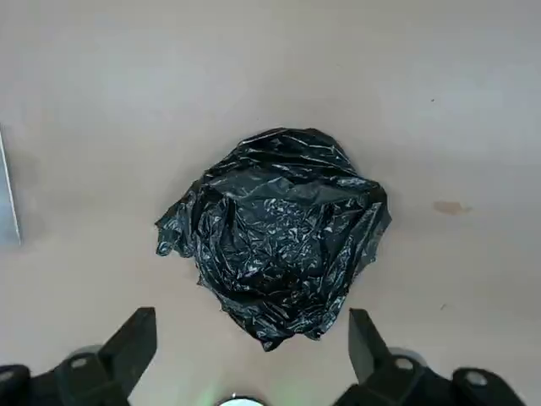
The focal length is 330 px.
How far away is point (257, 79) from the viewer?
0.541 m

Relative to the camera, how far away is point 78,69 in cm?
54.1

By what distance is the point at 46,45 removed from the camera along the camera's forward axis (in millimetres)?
532

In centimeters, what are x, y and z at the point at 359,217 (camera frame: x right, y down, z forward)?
(15.7, 1.8, 58.7)

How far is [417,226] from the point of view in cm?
60.9

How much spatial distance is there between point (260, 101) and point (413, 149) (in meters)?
0.278

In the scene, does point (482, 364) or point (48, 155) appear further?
point (482, 364)

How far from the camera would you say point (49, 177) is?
0.592 meters

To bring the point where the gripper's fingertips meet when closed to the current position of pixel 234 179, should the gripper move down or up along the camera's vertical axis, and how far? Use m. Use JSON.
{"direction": "up", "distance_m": 0.091}

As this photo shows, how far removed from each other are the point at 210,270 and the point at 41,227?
33.3 centimetres

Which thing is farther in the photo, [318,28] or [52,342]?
[52,342]

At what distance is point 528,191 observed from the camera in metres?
0.589

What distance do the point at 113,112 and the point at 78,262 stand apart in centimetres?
30.4

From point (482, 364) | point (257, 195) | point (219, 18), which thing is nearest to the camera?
point (257, 195)

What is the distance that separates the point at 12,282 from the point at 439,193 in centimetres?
84.7

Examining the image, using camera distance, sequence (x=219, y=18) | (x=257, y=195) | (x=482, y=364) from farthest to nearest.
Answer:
(x=482, y=364) → (x=219, y=18) → (x=257, y=195)

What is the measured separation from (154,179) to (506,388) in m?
0.583

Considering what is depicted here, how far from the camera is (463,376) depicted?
91 millimetres

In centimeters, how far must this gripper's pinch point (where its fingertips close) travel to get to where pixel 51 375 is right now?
8.2

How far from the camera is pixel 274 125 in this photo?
0.560 m

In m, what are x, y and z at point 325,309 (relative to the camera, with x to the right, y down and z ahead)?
(0.097, 0.184, 0.594)

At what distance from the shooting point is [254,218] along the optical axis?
0.601 metres

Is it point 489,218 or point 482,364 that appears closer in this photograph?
point 489,218

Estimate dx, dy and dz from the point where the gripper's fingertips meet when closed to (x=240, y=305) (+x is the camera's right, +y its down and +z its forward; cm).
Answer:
(-4.8, 12.5, 43.3)

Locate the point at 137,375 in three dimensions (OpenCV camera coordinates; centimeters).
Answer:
(-5.0, 6.2, 12.1)

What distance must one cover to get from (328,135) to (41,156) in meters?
0.508

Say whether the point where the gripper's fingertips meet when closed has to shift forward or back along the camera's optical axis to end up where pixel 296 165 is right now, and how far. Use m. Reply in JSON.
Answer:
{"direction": "forward", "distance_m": 0.385}
